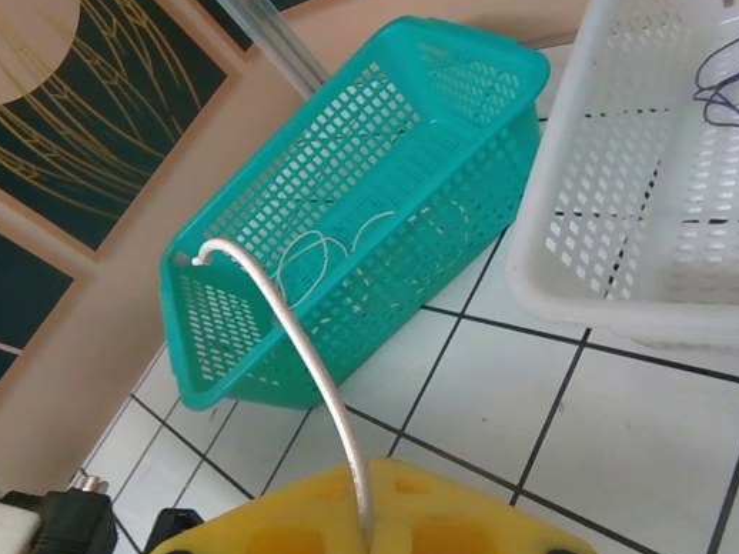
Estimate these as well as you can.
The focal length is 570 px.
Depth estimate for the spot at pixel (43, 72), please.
65.0 cm
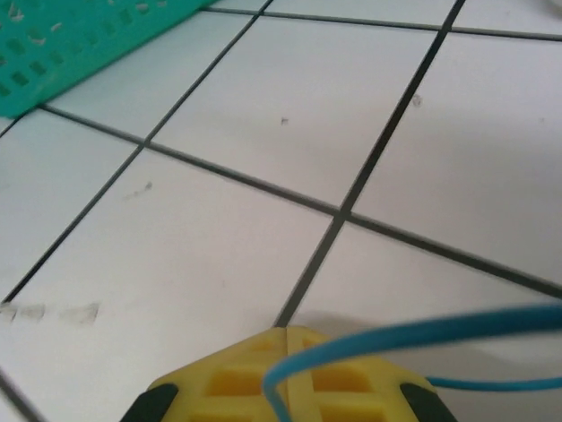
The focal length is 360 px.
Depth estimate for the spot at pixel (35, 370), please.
11.4 cm
